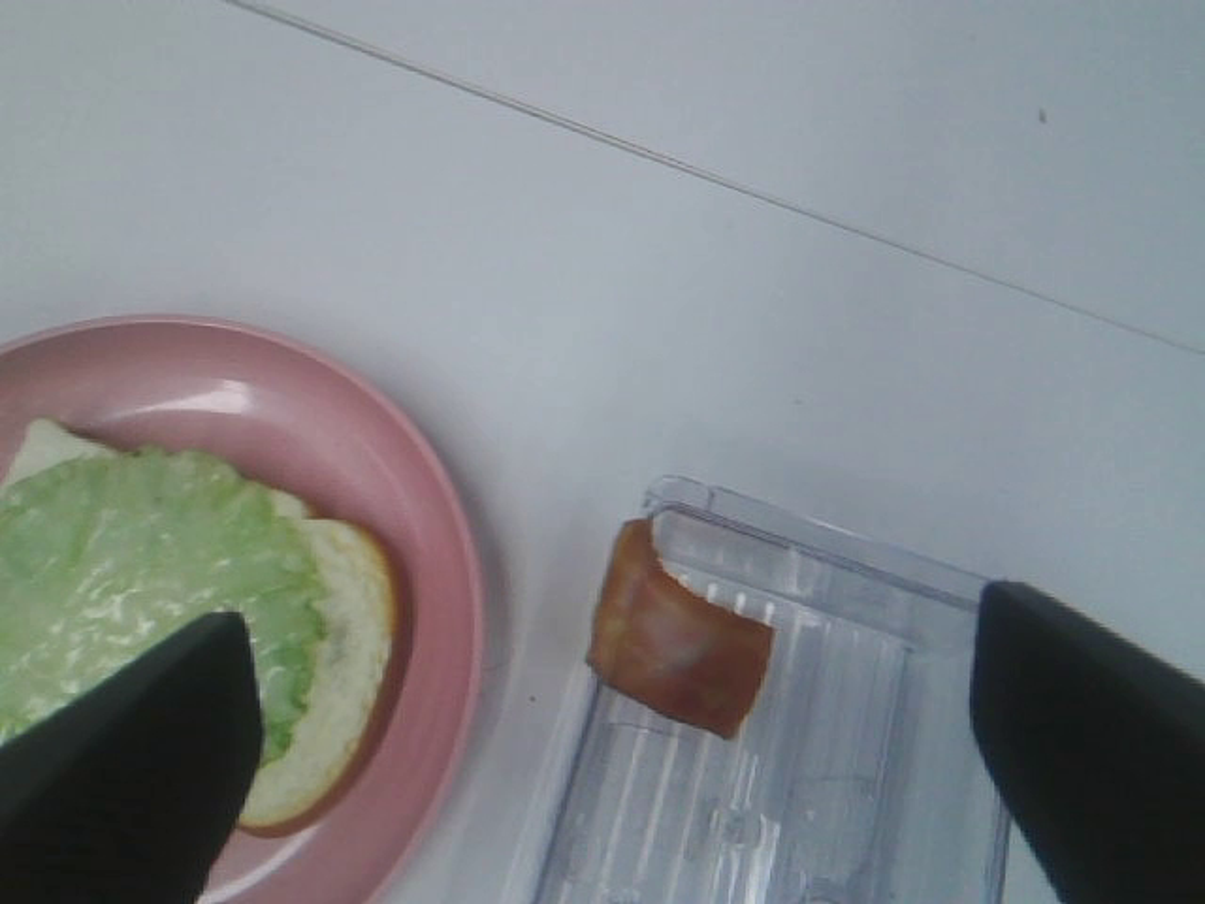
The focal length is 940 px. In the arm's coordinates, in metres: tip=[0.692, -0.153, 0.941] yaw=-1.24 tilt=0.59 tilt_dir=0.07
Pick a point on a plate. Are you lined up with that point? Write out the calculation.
Plate: pixel (232, 390)
Where the gripper would land: (492, 634)
Error right in the image: about -0.088 m
Error up in the image: about 0.082 m
Image right, in the arm's axes = (cos(yaw), sin(yaw)) = (cos(-1.24), sin(-1.24)) = (0.325, -0.946)
Image up, in the arm's axes = (-sin(yaw), cos(yaw)) = (0.946, 0.325)
Move = error right * image right + error up * image up = -0.088 * (0.325, -0.946) + 0.082 * (0.946, 0.325) = (0.049, 0.110) m
Target = tip + move = (0.692, -0.153) + (0.049, 0.110) = (0.741, -0.043) m
Length of the move = sqrt(0.049^2 + 0.110^2) = 0.120 m
Lined up (within 0.02 m)? 0.120 >= 0.02, so no
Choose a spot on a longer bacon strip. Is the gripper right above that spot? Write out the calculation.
Longer bacon strip: pixel (688, 658)
Where the gripper would land: (492, 634)
Error right in the image: about 0.069 m
Error up in the image: about -0.008 m
Image right, in the arm's axes = (cos(yaw), sin(yaw)) = (cos(-1.24), sin(-1.24)) = (0.325, -0.946)
Image up, in the arm's axes = (-sin(yaw), cos(yaw)) = (0.946, 0.325)
Move = error right * image right + error up * image up = 0.069 * (0.325, -0.946) + (-0.008) * (0.946, 0.325) = (0.015, -0.068) m
Target = tip + move = (0.692, -0.153) + (0.015, -0.068) = (0.707, -0.221) m
Length of the move = sqrt(0.015^2 + (-0.068)^2) = 0.070 m
Lined up (within 0.02 m)? 0.070 >= 0.02, so no
